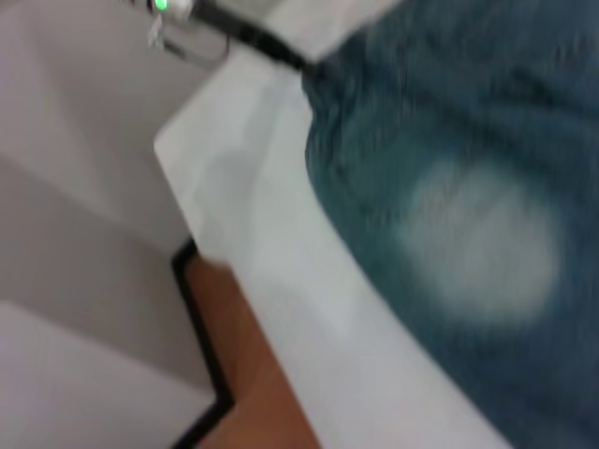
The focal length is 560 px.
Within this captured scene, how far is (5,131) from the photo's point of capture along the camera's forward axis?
1.581 metres

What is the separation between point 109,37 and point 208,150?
0.985 metres

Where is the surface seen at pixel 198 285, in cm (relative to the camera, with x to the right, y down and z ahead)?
(-38.6, 21.7, 204.8)

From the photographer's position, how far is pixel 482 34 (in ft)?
1.656

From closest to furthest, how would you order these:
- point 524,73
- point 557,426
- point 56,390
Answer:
1. point 557,426
2. point 524,73
3. point 56,390

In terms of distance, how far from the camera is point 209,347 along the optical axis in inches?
69.43

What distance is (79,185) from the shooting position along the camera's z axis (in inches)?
68.81

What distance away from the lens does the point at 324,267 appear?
47.4 centimetres

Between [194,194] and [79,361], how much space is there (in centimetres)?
78.7

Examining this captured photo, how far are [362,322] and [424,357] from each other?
6.3 centimetres

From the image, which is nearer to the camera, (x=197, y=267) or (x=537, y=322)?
(x=537, y=322)

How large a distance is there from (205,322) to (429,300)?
1598mm

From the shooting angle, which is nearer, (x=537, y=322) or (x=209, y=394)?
(x=537, y=322)

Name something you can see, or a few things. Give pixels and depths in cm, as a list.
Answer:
- shorts (467, 186): 41.6 cm

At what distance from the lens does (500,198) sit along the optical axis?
0.390 m

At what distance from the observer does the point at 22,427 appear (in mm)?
1340

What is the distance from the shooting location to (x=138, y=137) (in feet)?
5.760

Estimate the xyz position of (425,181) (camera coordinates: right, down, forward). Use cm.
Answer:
(9.4, -3.6, 44.8)
